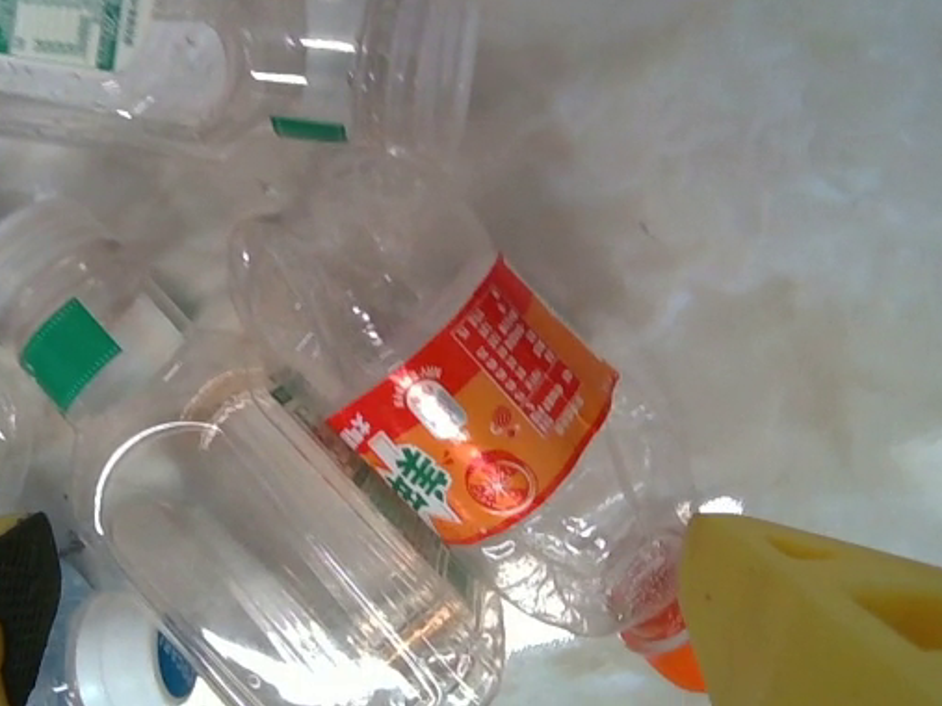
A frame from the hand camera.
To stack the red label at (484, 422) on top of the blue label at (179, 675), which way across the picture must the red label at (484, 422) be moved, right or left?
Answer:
Left
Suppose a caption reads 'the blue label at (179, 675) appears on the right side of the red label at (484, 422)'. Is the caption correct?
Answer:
No
